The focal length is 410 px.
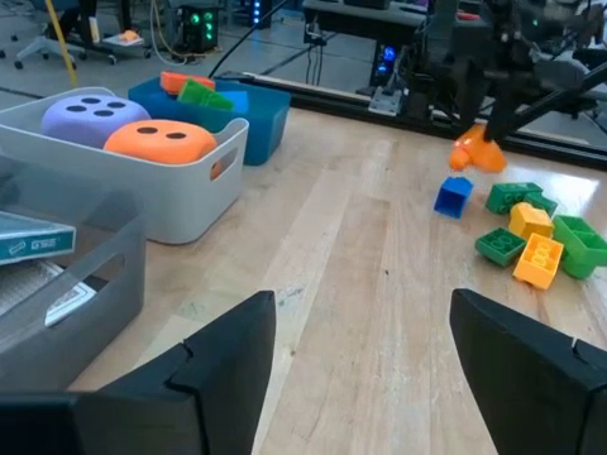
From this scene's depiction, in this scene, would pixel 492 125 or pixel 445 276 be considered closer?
pixel 445 276

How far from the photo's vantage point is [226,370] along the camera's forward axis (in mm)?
69

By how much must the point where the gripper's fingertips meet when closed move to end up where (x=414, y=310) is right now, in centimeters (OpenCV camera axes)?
(7.8, 5.0, 23.2)

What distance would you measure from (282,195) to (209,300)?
183 mm

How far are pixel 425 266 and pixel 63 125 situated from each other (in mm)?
358

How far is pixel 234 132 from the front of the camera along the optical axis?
43.2 centimetres

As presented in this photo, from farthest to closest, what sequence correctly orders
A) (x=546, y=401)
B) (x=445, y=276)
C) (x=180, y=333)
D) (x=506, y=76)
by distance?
(x=506, y=76), (x=445, y=276), (x=180, y=333), (x=546, y=401)

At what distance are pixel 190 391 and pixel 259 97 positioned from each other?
56.2 cm

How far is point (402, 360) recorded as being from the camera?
11.64 inches

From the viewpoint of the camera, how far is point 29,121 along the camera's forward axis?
0.389 m

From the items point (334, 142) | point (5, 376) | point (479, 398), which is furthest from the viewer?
point (334, 142)

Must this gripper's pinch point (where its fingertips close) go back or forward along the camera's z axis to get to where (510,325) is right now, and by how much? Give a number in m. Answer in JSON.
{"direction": "back", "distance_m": 0.031}

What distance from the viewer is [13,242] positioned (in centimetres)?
26.6

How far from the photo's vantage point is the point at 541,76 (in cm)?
41.7

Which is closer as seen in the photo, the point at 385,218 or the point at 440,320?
the point at 440,320

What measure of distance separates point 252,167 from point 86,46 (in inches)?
115.44

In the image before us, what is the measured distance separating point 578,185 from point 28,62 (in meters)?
3.219

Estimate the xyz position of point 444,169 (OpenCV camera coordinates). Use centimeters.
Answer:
(20.5, -8.4, 58.6)

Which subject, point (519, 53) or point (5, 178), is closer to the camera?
point (5, 178)

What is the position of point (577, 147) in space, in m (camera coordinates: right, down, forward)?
(0.472, -0.139, 0.679)

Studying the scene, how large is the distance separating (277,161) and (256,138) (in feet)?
0.165

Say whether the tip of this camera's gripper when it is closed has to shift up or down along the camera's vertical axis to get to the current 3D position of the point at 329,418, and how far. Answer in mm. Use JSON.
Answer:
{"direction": "down", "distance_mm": 100}

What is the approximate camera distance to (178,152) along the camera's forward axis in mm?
349

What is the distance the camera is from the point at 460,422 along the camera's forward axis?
25.8 centimetres

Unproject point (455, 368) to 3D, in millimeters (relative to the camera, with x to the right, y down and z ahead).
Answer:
(112, 104, 294)

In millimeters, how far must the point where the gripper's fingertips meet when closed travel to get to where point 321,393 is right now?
183

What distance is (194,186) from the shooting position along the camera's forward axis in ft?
1.147
